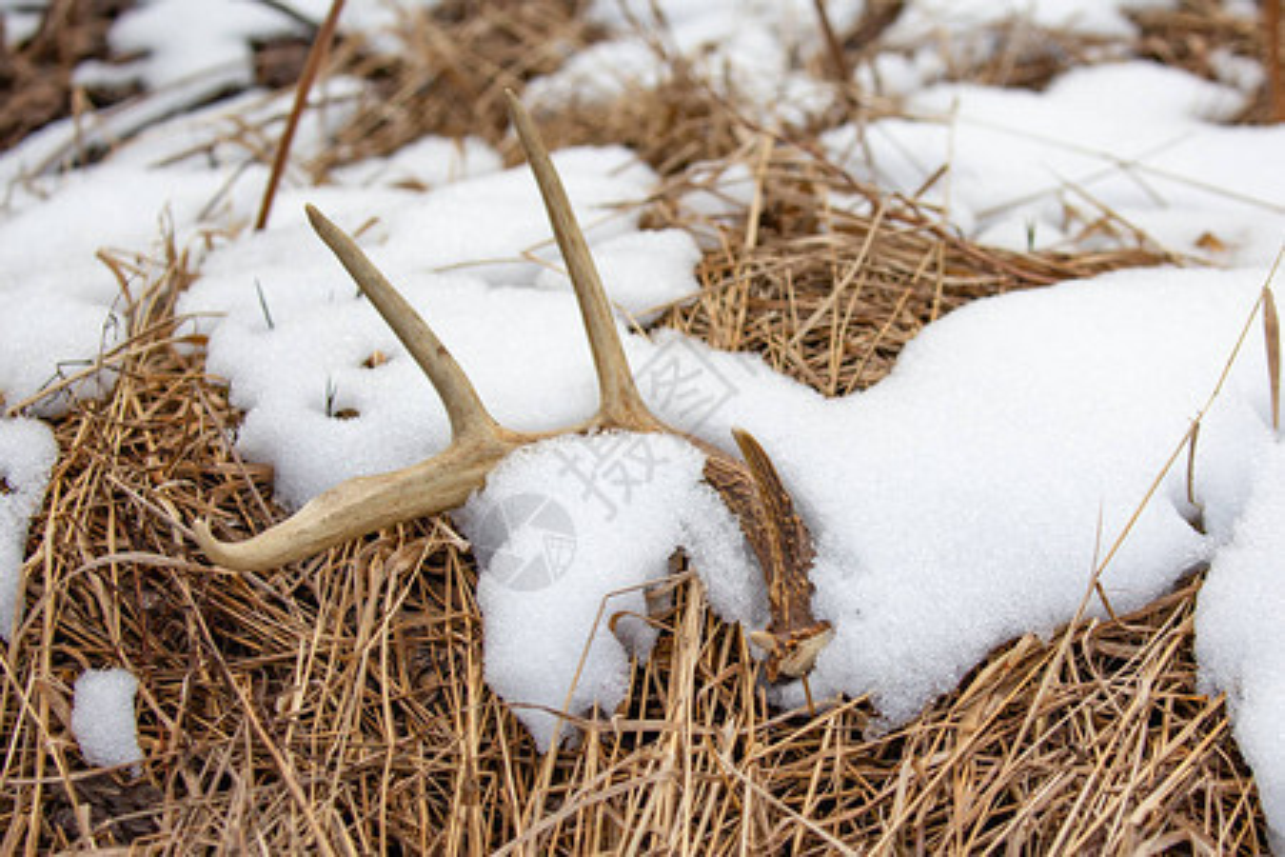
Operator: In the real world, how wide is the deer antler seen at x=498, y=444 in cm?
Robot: 21.7 cm
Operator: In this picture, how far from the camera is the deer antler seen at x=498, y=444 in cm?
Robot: 75.4 cm
